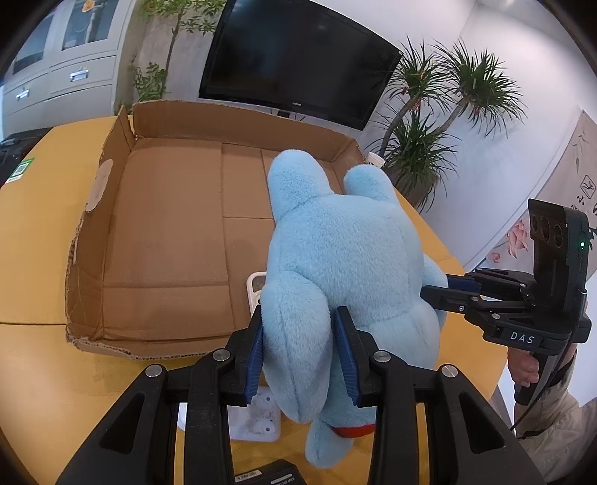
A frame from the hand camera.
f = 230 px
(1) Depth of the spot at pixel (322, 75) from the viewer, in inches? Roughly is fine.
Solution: 40 in.
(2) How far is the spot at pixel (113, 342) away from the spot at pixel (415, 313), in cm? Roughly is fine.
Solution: 32 cm.
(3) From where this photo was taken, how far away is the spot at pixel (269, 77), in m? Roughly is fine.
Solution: 0.98 m.
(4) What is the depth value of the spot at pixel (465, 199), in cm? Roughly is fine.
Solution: 145 cm.
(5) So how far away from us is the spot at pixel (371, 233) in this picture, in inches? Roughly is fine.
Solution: 5 in.
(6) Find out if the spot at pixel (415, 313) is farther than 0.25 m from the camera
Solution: No.
